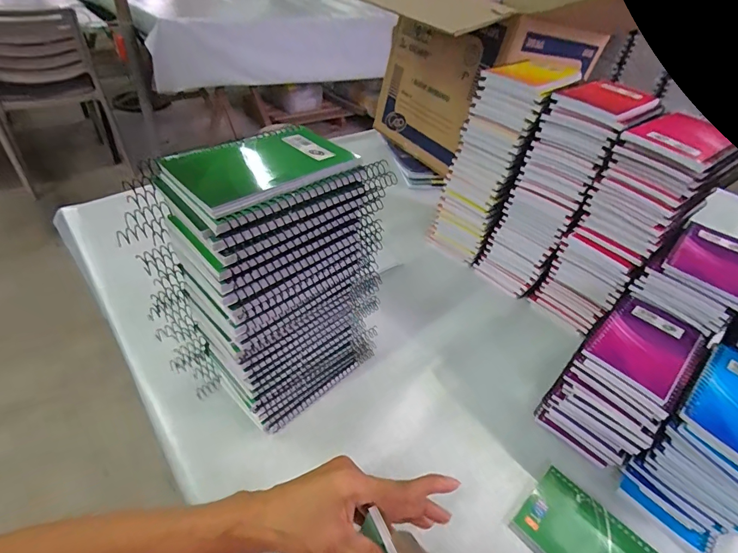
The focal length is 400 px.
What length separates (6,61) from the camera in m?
1.98

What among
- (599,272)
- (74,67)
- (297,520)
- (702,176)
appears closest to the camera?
(297,520)

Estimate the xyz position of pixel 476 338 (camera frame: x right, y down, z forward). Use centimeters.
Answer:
(15.0, 8.7, 56.7)

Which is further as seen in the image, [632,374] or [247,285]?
[632,374]

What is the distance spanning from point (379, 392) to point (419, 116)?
614 millimetres

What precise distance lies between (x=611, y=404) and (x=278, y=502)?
1.111 ft

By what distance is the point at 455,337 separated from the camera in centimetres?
56.2

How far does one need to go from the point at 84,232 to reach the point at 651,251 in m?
0.88

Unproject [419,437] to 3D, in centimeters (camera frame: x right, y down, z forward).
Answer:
(5.5, 17.6, 44.0)

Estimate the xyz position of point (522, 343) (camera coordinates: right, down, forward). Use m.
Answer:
(0.213, 0.093, 0.563)

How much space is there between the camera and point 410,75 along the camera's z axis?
84.5 centimetres

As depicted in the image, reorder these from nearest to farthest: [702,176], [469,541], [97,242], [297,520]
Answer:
1. [297,520]
2. [469,541]
3. [702,176]
4. [97,242]

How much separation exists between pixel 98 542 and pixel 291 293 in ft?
0.72

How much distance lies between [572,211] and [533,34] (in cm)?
34.4

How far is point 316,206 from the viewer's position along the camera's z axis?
303mm

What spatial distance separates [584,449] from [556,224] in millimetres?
280

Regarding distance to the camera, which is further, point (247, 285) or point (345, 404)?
point (345, 404)

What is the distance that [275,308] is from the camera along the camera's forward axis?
12.88 inches

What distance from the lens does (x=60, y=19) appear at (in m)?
1.96

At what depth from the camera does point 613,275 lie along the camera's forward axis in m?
0.51

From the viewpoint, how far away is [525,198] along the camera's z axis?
1.844 ft

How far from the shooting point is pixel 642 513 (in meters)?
0.41

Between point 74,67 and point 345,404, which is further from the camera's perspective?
point 74,67
